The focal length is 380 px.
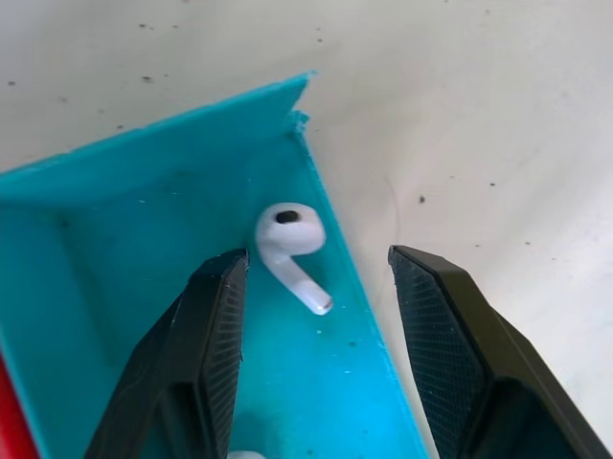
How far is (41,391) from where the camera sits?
80 millimetres

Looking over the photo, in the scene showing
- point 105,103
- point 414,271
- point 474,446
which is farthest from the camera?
point 105,103

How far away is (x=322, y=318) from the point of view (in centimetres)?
11.8

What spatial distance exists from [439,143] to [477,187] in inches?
0.82

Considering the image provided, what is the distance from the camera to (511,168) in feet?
0.445

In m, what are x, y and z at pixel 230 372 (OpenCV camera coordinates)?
(-0.014, 0.029, 0.076)

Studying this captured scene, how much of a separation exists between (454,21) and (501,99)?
0.107ft

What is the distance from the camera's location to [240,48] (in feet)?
0.399

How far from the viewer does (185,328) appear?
67 mm

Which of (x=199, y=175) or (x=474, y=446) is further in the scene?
(x=199, y=175)

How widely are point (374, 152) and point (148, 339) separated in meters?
0.092

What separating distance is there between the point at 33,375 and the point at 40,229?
0.128ft

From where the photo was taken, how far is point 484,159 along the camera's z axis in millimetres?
134

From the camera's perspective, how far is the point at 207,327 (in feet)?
0.219

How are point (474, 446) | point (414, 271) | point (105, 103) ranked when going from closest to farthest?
point (474, 446), point (414, 271), point (105, 103)

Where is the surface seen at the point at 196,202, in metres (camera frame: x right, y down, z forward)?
(-0.031, -0.008, 0.114)

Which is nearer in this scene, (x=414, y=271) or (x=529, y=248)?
(x=414, y=271)

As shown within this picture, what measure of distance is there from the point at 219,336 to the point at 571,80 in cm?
15.5

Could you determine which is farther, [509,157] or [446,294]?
[509,157]

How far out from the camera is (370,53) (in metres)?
0.128

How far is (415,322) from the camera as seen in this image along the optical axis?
0.087 meters

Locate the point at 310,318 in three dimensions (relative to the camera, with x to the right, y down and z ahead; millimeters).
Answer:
(3, 28, 118)

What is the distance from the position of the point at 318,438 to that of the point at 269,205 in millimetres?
75
